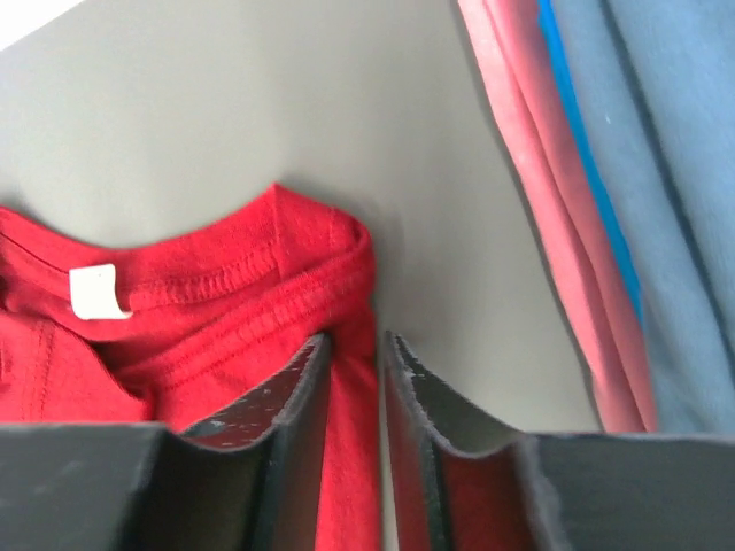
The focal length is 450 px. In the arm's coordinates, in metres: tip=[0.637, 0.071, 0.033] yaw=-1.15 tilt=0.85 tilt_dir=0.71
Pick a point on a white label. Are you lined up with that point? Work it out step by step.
White label: pixel (97, 292)
Going straight down, the gripper lands at: (356, 340)
Gap right in the picture ~ -0.103 m
Gap up in the picture ~ 0.013 m
Picture right, in the arm's axes = (cos(yaw), sin(yaw)) = (cos(-1.15), sin(-1.15)) = (0.408, -0.913)
Picture up, in the arm's axes = (-sin(yaw), cos(yaw)) = (0.913, 0.408)
Move = gap right * picture right + gap up * picture up = -0.103 * (0.408, -0.913) + 0.013 * (0.913, 0.408) = (-0.030, 0.099) m
New position = tip + move = (0.637, 0.071) + (-0.030, 0.099) = (0.607, 0.170) m
Distance to move = sqrt((-0.030)**2 + 0.099**2) = 0.103 m
Lined up (within 0.02 m)? 0.103 >= 0.02, so no
